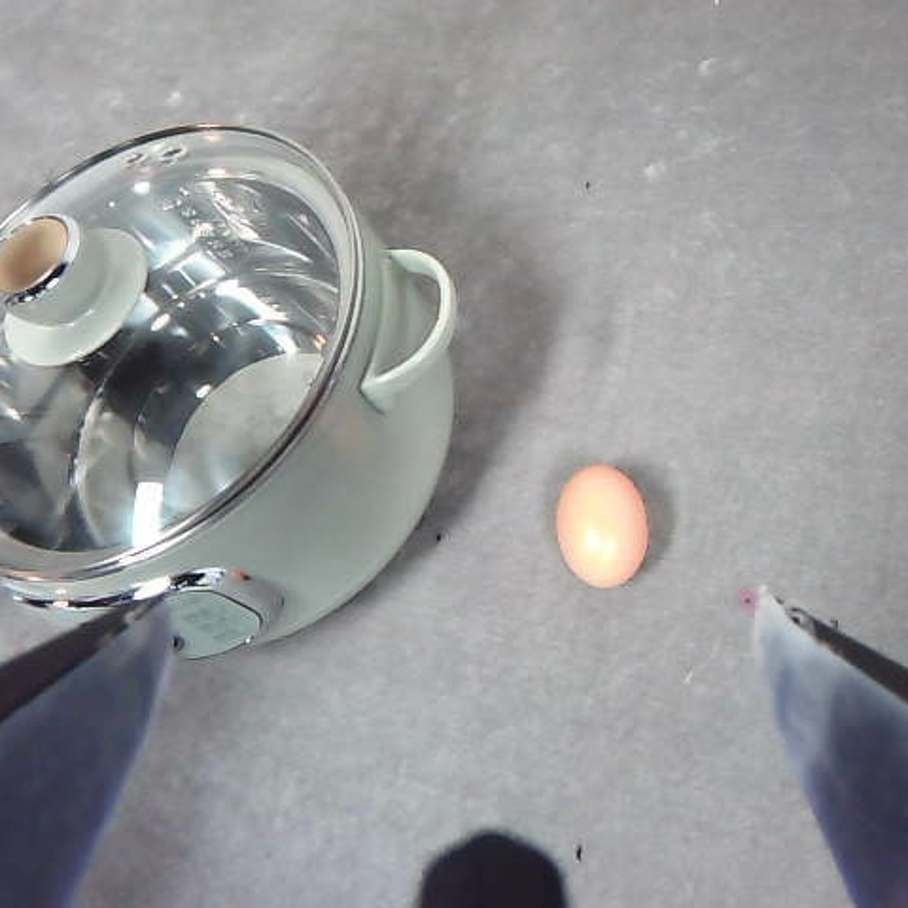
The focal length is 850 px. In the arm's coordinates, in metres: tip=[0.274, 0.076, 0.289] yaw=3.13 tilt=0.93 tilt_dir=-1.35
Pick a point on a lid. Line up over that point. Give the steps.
Lid: pixel (133, 349)
Spot straight below the gripper: (660, 829)
Error right in the image ≈ -0.261 m
Error up in the image ≈ 0.244 m
Image right, in the arm's axes = (cos(yaw), sin(yaw)) = (cos(3.13), sin(3.13)) = (-1.000, 0.012)
Image up, in the arm's axes = (-sin(yaw), cos(yaw)) = (-0.012, -1.000)
Move = error right × image right + error up × image up = -0.261 × (-1.000, 0.012) + 0.244 × (-0.012, -1.000) = (0.258, -0.247) m
Goal = tip + move = (0.274, 0.076) + (0.258, -0.247) = (0.532, -0.171) m
Length of the move = √(0.258² + (-0.247)²) = 0.357 m
Lined up already (within 0.02 m)? 0.357 ≥ 0.02, so no
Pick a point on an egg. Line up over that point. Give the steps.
Egg: pixel (600, 515)
Spot straight below the gripper: (660, 829)
Error right in the image ≈ -0.010 m
Error up in the image ≈ 0.127 m
Image right, in the arm's axes = (cos(yaw), sin(yaw)) = (cos(3.13), sin(3.13)) = (-1.000, 0.012)
Image up, in the arm's axes = (-sin(yaw), cos(yaw)) = (-0.012, -1.000)
Move = error right × image right + error up × image up = -0.010 × (-1.000, 0.012) + 0.127 × (-0.012, -1.000) = (0.008, -0.127) m
Goal = tip + move = (0.274, 0.076) + (0.008, -0.127) = (0.282, -0.051) m
Length of the move = √(0.008² + (-0.127)²) = 0.127 m
Lined up already (within 0.02 m)? 0.127 ≥ 0.02, so no
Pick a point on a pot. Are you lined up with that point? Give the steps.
Pot: pixel (178, 398)
Spot straight below the gripper: (660, 829)
Error right in the image ≈ -0.251 m
Error up in the image ≈ 0.230 m
Image right, in the arm's axes = (cos(yaw), sin(yaw)) = (cos(3.13), sin(3.13)) = (-1.000, 0.012)
Image up, in the arm's axes = (-sin(yaw), cos(yaw)) = (-0.012, -1.000)
Move = error right × image right + error up × image up = -0.251 × (-1.000, 0.012) + 0.230 × (-0.012, -1.000) = (0.248, -0.233) m
Goal = tip + move = (0.274, 0.076) + (0.248, -0.233) = (0.522, -0.157) m
Length of the move = √(0.248² + (-0.233)²) = 0.340 m
Lined up (within 0.02 m)? 0.340 ≥ 0.02, so no
